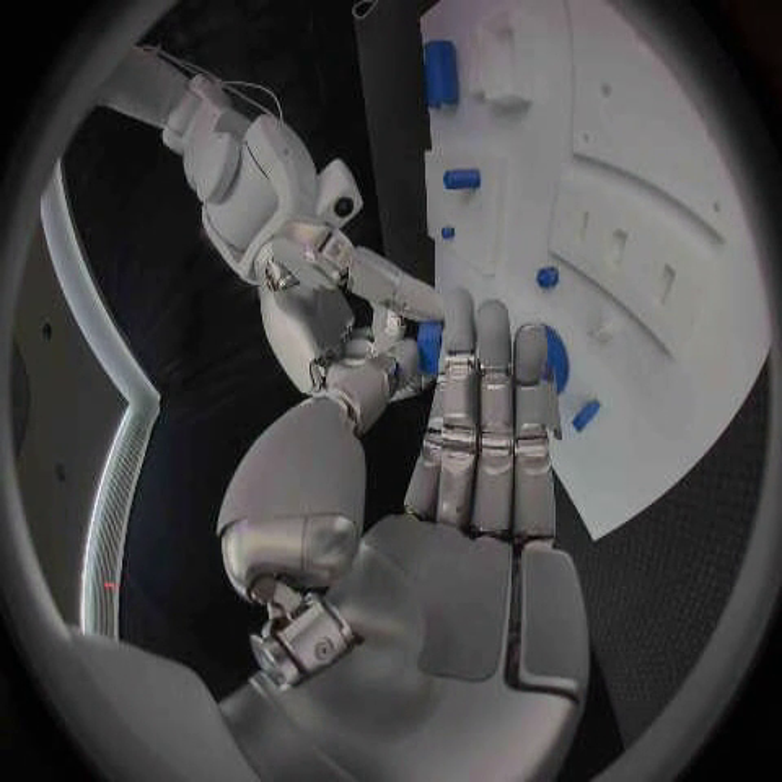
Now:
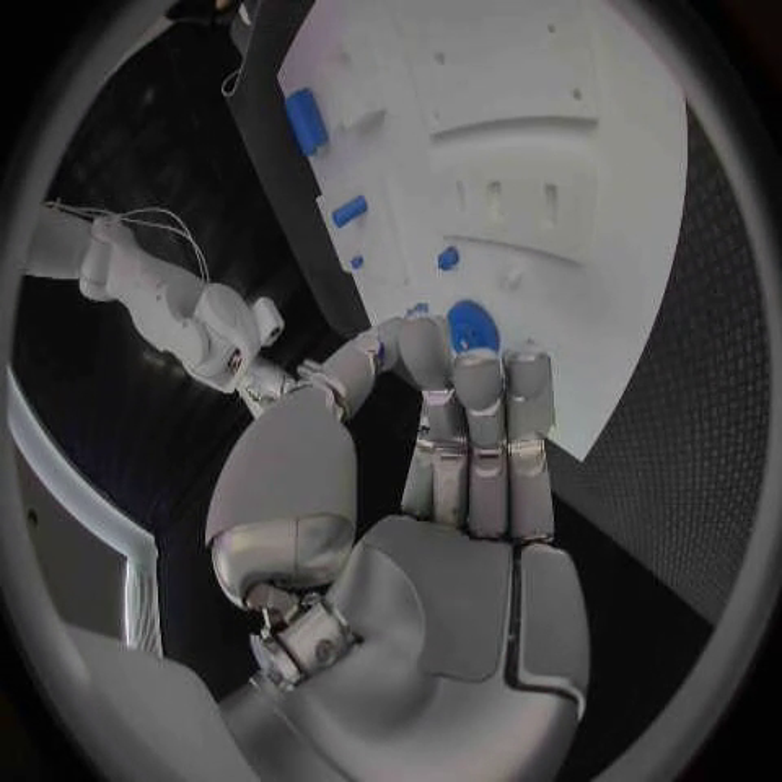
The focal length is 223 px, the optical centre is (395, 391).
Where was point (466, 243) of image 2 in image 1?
[571, 272]
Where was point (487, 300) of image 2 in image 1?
[570, 339]
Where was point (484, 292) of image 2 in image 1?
[570, 329]
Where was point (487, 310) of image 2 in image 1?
[566, 348]
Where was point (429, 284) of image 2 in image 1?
[515, 289]
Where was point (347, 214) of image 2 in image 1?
[458, 180]
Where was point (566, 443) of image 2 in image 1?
[586, 514]
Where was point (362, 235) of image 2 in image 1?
[463, 208]
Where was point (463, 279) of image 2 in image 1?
[554, 304]
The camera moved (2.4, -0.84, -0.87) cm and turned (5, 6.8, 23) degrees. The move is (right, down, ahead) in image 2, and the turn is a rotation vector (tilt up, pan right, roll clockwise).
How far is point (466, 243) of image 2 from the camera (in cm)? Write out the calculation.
Match in image 1: (571, 272)
Lens distortion: too large to triangulate
Estimated depth: about 16.1 cm
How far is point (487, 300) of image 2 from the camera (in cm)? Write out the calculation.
Match in image 1: (570, 339)
Lens distortion: too large to triangulate
Estimated depth: about 18.1 cm
